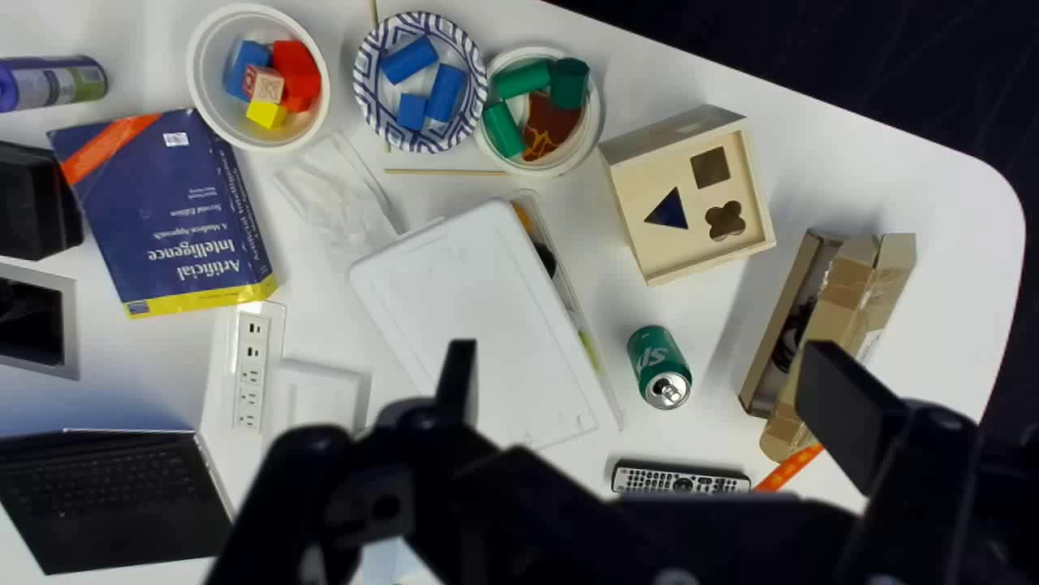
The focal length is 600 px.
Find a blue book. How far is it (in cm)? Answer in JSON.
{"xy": [162, 211], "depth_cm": 71.7}
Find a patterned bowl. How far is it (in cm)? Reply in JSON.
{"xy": [370, 90], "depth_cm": 69.1}
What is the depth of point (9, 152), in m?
0.685
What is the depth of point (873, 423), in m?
0.126
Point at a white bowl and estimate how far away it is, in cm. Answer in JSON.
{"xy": [216, 106], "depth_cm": 67.6}
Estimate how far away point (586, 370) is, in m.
0.709
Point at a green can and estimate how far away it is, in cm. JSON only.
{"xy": [653, 353], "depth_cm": 75.4}
